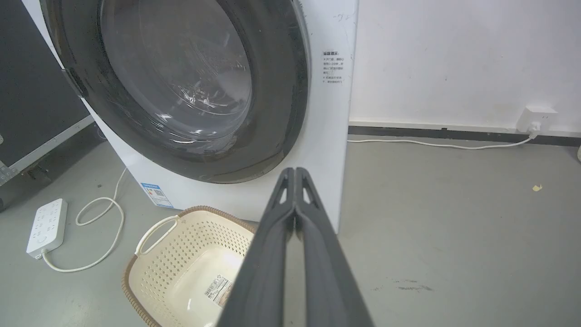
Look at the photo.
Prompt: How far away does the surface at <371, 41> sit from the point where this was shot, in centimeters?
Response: 74.6 centimeters

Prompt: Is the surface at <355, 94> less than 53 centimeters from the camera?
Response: no

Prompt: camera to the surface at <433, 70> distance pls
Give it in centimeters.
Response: 75.5 centimeters

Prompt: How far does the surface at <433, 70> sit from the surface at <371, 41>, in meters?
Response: 0.239 meters

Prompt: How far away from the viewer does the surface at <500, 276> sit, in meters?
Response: 0.499 meters

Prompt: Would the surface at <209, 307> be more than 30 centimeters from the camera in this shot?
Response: yes

